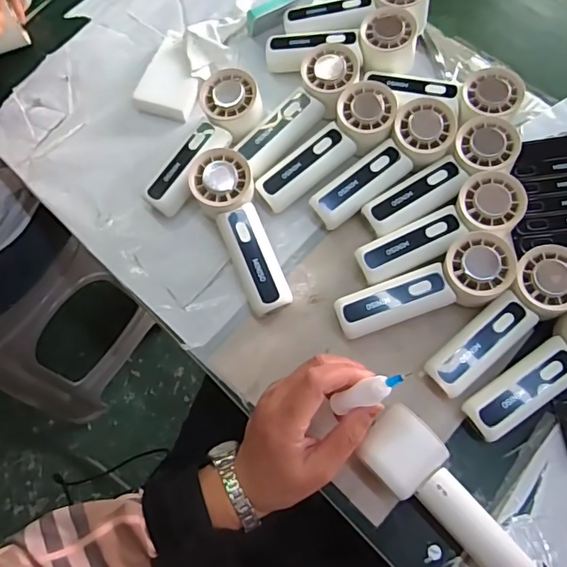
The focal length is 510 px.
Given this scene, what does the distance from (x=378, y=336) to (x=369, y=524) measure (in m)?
0.156

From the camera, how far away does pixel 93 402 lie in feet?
3.620

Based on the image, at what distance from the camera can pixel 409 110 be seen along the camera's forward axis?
18.75 inches

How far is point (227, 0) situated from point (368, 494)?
0.556 meters

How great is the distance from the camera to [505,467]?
0.417 m

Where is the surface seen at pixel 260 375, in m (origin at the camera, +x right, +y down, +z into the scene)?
(-0.021, 0.082, 0.459)

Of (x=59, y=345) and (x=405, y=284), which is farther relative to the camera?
(x=59, y=345)

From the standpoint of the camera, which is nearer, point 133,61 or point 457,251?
point 457,251

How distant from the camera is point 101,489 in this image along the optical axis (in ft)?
3.643

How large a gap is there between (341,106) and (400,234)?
5.45 inches

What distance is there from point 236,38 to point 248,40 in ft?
0.050

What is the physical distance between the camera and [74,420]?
1.155 m

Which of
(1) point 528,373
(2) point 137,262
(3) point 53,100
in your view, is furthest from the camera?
(3) point 53,100

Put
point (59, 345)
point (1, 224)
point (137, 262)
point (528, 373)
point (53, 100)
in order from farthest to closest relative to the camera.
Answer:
point (59, 345)
point (1, 224)
point (53, 100)
point (137, 262)
point (528, 373)

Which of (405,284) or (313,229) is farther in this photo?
(313,229)

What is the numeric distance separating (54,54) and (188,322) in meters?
0.364

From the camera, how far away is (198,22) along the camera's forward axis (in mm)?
573

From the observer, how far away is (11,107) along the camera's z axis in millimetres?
570

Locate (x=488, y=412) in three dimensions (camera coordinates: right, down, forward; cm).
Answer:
(16.6, 10.4, 40.5)

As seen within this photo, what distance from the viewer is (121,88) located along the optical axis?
1.875 feet

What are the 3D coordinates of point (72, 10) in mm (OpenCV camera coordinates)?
(-250, -323, 609)

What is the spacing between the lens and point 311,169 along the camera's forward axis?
0.489 meters

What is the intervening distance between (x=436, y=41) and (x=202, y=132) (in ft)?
0.951
